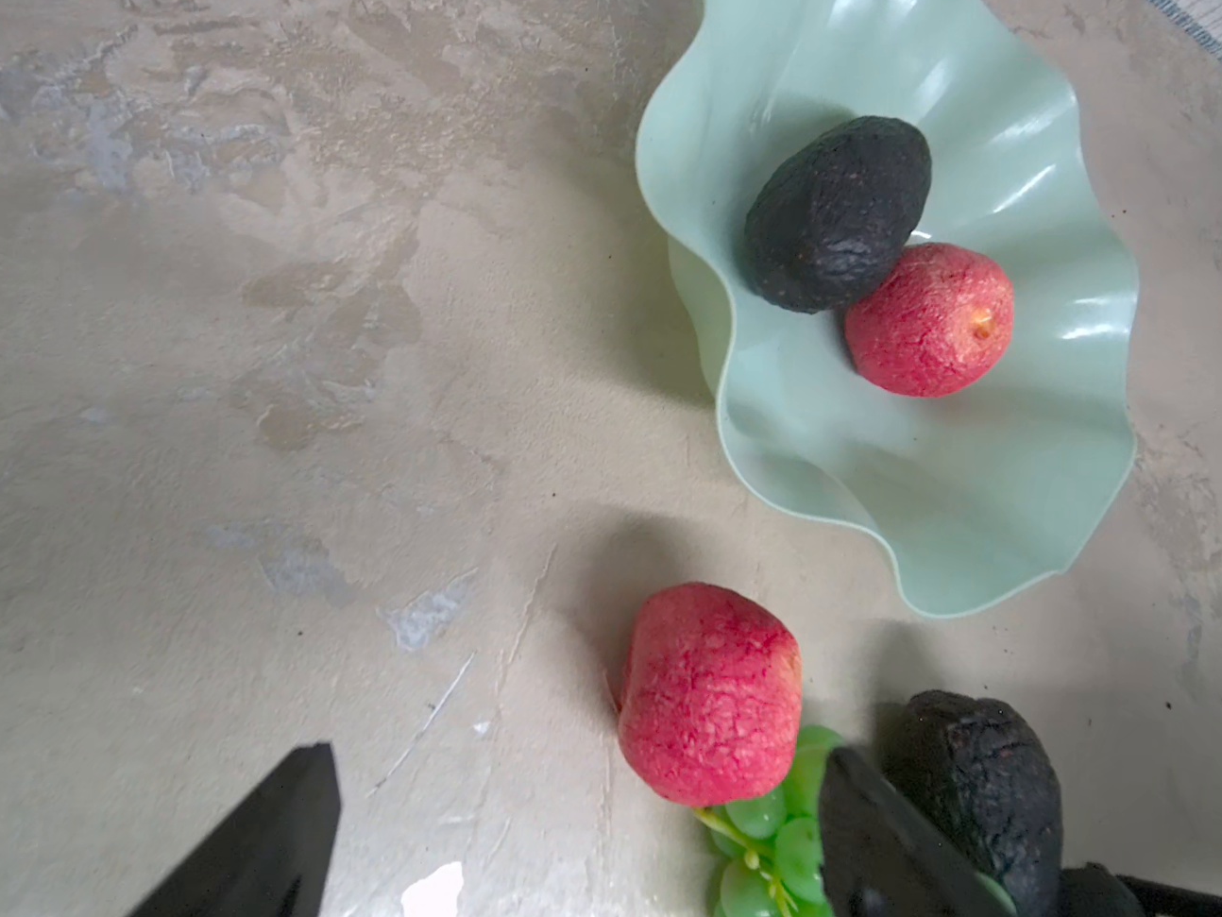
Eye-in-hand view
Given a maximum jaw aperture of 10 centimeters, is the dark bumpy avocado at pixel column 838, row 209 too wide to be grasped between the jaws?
No.
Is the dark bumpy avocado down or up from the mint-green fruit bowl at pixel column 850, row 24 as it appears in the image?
Down.
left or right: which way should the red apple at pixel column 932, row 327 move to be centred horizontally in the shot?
Left.
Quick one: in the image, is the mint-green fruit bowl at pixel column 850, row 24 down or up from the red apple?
Up.
